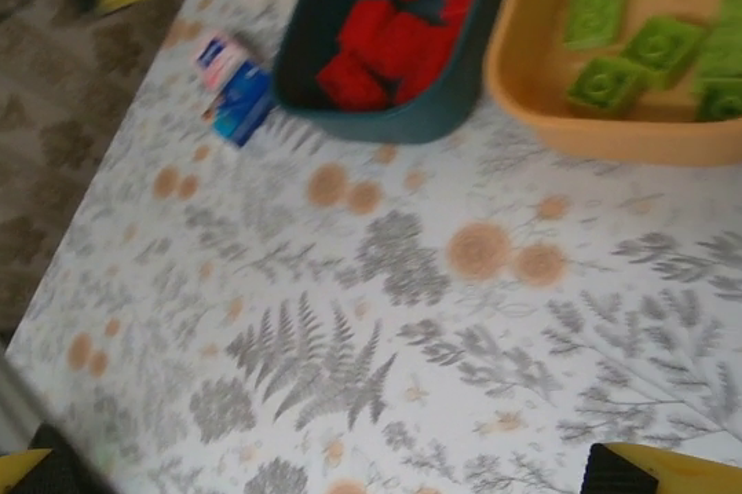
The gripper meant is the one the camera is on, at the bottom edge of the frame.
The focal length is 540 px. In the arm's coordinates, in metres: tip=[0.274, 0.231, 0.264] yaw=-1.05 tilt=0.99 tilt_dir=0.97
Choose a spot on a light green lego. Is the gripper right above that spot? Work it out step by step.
Light green lego: pixel (664, 47)
Going straight down, the gripper lands at: (583, 489)
Gap right in the image: about 0.095 m
Gap up in the image: about 0.236 m
Image right, in the arm's axes = (cos(yaw), sin(yaw)) = (cos(-1.05), sin(-1.05)) = (0.498, -0.867)
Image up, in the arm's axes = (-sin(yaw), cos(yaw)) = (0.867, 0.498)
Move = gap right * image right + gap up * image up = 0.095 * (0.498, -0.867) + 0.236 * (0.867, 0.498) = (0.252, 0.035) m
Goal = tip + move = (0.274, 0.231) + (0.252, 0.035) = (0.526, 0.266) m
Distance to move = sqrt(0.252^2 + 0.035^2) = 0.254 m
Lined up (within 0.02 m)? 0.254 >= 0.02, so no
